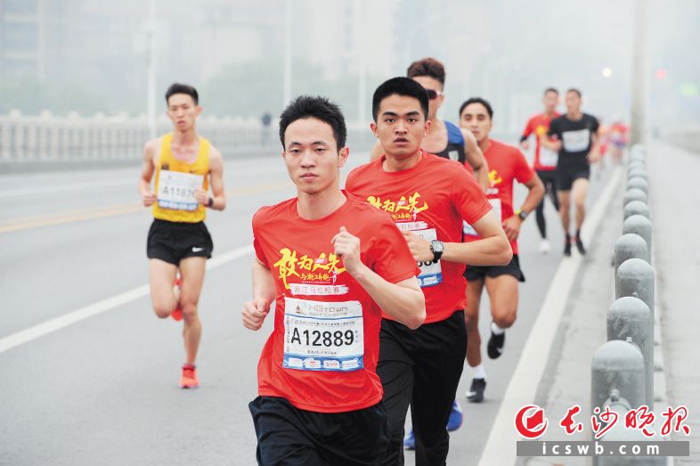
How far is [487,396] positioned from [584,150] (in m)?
13.8

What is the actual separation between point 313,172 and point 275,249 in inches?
16.0

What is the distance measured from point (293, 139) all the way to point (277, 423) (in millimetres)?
950

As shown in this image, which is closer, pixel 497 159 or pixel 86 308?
pixel 497 159

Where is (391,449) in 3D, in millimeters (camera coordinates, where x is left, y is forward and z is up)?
(-156, 8286, -814)

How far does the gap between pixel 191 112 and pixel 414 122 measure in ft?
17.1

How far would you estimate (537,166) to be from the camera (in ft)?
93.6

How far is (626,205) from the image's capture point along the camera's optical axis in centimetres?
1932

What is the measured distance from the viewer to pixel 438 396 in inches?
376

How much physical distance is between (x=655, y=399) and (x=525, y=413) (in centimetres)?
81

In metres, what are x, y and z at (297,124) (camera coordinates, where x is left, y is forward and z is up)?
(0.17, 7.31, 0.36)

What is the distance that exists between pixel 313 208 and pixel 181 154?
746cm

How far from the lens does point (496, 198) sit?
13.8 m

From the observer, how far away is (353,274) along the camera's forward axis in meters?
6.78

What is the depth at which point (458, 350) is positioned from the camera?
31.6 ft

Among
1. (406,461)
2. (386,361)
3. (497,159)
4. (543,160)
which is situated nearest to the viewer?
(386,361)

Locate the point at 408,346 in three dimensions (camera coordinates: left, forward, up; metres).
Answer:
(-0.25, 9.34, -0.48)

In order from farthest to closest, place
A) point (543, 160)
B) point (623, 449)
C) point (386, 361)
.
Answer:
point (543, 160), point (386, 361), point (623, 449)

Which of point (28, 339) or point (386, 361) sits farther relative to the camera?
point (28, 339)

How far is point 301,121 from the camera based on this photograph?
732cm

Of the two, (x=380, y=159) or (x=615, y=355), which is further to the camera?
(x=380, y=159)

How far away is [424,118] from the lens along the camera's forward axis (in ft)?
30.9

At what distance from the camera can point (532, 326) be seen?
1823cm
